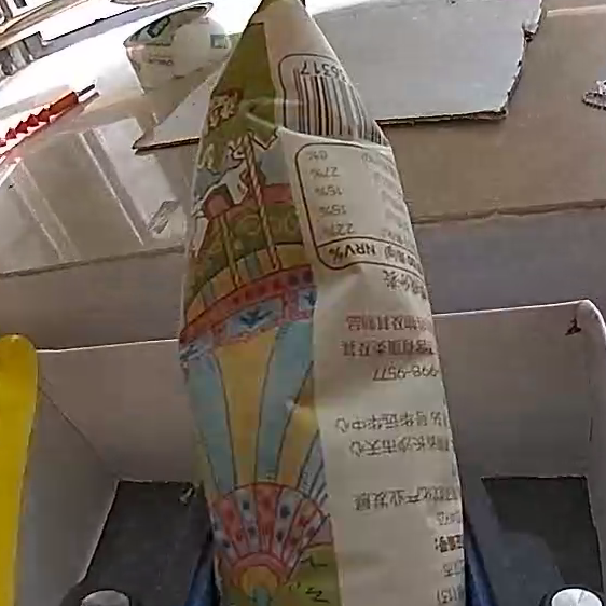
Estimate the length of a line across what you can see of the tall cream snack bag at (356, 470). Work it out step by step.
True size ~ 3.9 cm
Opposite edges: (203, 488), (455, 459)
Size in pixels = sqrt((455 - 203)**2 + (488 - 459)**2) = 254 px
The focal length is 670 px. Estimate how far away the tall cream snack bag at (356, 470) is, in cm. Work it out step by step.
Depth = focal length * true size / size in pixels = 670 * 3.9 / 254 = 10.3 cm
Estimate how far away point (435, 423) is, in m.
0.10
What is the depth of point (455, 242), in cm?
30.4
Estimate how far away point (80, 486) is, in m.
0.36
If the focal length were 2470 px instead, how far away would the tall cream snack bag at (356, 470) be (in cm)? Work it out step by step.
Depth = focal length * true size / size in pixels = 2470 * 3.9 / 254 = 37.9 cm
